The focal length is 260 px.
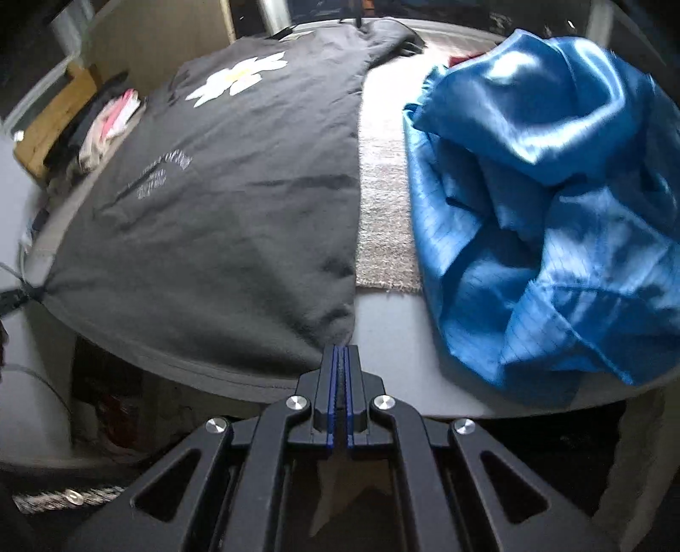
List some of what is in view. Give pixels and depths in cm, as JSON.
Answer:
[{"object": "crumpled shiny blue garment", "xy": [544, 204], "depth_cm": 12.2}]

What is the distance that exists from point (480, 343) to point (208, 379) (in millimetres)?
172

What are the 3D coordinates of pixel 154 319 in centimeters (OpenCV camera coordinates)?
(-14.4, 2.7, 16.6)

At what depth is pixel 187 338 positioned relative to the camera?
159mm

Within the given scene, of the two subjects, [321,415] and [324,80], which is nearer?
[321,415]

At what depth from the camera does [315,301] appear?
154mm

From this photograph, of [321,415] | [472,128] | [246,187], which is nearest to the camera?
[321,415]

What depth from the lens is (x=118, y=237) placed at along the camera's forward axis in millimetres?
208

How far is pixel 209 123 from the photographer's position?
0.250 m

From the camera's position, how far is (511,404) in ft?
0.390

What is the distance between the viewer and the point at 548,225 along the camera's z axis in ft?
0.385

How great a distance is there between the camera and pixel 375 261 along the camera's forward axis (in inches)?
6.42

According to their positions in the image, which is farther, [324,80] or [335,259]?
[324,80]

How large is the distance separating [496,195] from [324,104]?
20.5 centimetres

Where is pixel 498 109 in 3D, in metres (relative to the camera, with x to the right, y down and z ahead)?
(0.107, -0.117, 0.121)

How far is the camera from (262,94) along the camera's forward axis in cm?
26.0

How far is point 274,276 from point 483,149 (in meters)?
0.162

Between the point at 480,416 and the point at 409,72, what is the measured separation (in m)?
0.402
